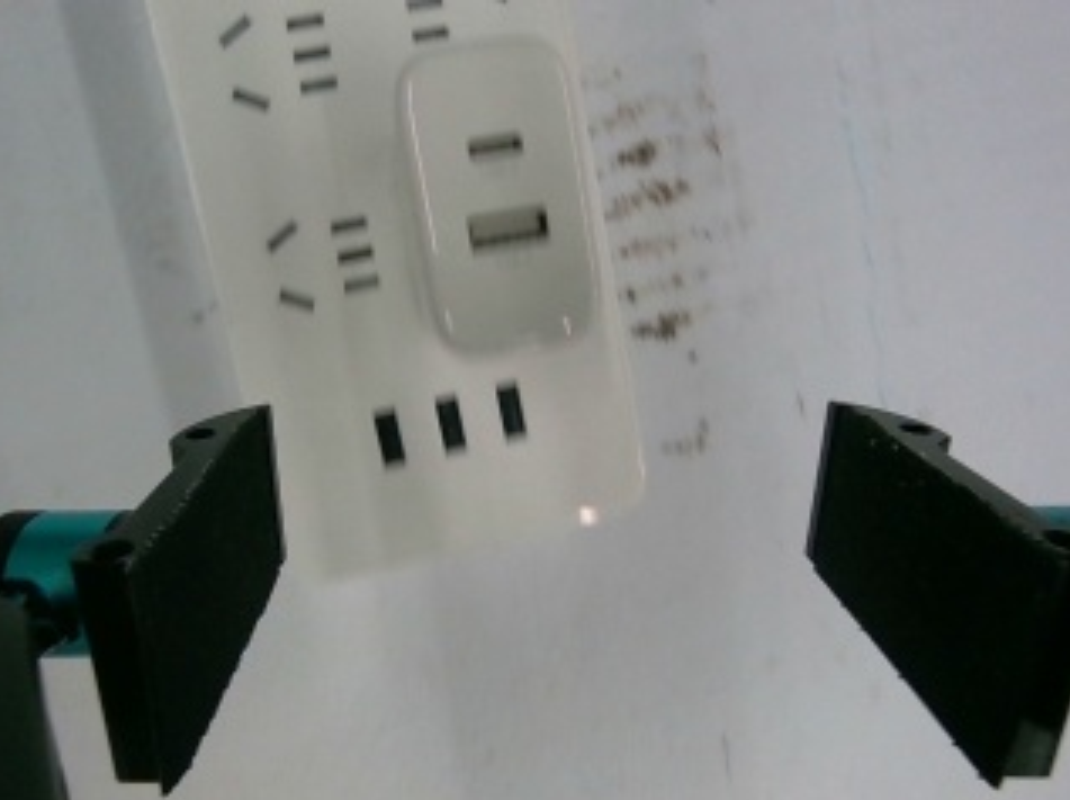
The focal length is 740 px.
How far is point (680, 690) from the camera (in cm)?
20.7
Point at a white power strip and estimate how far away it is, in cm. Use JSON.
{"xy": [383, 119], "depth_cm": 15.3}
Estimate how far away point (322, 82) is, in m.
0.151
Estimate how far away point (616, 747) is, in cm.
20.6
